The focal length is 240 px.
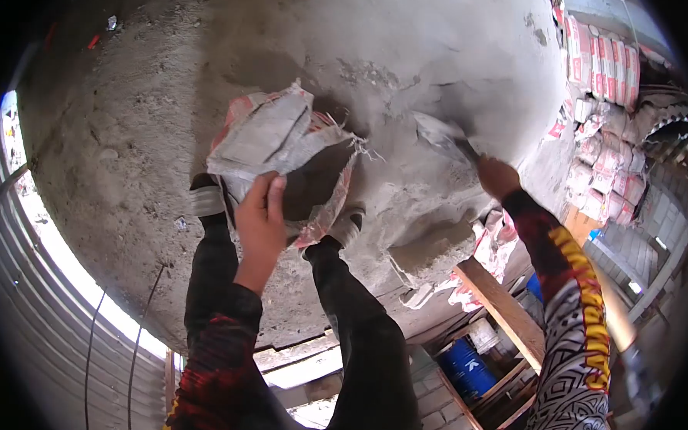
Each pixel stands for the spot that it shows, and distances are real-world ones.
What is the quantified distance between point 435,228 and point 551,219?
2.336ft

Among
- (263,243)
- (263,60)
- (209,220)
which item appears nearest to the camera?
(263,243)

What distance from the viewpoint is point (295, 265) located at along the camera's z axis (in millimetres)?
899

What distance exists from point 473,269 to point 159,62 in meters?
1.322

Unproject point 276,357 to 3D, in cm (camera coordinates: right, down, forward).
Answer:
(-41.1, 85.5, 119.6)

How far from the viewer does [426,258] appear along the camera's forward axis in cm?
87.1

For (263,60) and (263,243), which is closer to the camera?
(263,243)

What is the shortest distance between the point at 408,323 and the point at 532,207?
144.4 cm

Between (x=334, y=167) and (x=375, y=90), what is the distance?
0.758ft

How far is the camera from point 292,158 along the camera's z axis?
1.036ft

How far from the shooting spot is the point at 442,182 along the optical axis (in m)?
0.809

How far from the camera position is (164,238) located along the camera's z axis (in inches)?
25.40

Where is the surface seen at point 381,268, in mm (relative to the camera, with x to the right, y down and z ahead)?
(177, 252, 1089)

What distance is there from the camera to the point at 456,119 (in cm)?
55.4

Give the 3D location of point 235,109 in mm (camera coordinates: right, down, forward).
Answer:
(-258, -250, 479)

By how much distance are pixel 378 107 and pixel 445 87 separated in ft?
0.613

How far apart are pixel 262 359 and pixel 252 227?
1.268 m

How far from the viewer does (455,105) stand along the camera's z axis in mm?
520

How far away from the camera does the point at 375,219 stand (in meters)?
0.897

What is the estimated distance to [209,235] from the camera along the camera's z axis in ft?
1.957

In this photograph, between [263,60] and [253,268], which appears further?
[263,60]

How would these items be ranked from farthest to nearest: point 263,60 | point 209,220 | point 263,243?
1. point 209,220
2. point 263,60
3. point 263,243

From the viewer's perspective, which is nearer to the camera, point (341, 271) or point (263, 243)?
point (263, 243)
